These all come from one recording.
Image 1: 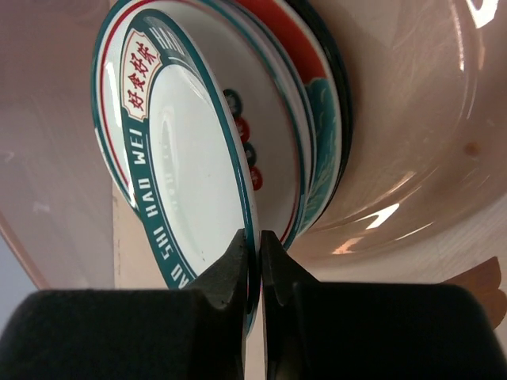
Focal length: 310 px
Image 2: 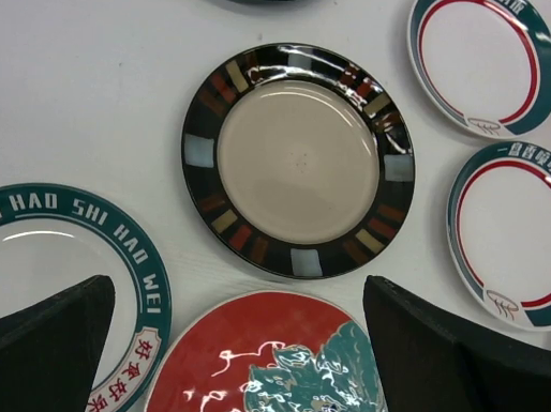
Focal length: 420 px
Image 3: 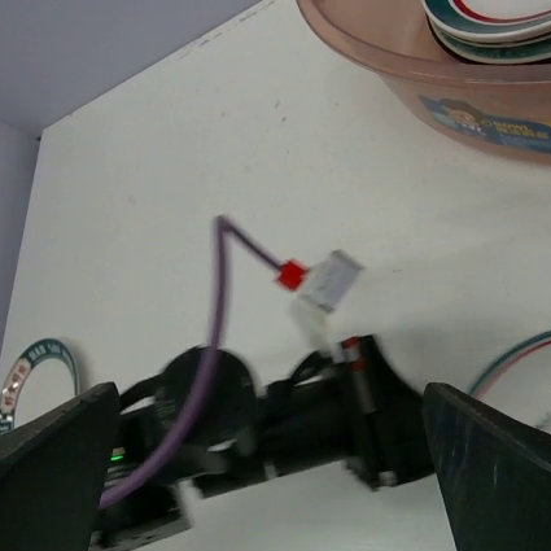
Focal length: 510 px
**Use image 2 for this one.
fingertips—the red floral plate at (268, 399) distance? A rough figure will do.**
Approx. 0.23 m.

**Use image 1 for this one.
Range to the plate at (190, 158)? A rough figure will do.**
Approx. 0.19 m.

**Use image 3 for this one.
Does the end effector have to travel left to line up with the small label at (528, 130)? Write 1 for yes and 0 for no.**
0

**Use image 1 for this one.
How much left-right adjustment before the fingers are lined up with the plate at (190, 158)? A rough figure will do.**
Left by 0.04 m.

